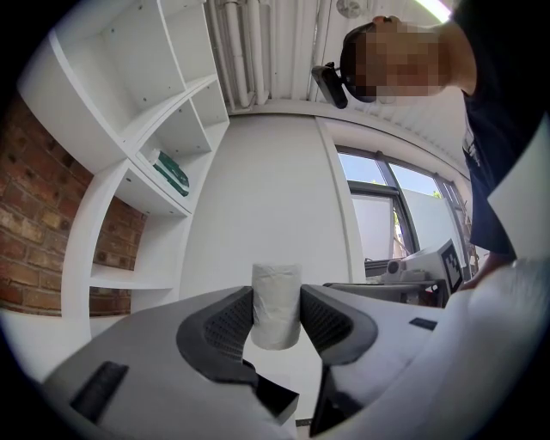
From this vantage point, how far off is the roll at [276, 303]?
9.6 cm
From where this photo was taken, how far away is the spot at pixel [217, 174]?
95.6 cm
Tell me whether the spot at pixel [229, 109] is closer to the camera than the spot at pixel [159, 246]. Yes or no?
no
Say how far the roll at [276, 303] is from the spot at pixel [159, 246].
50.3 cm
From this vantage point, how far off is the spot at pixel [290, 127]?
123.2 cm
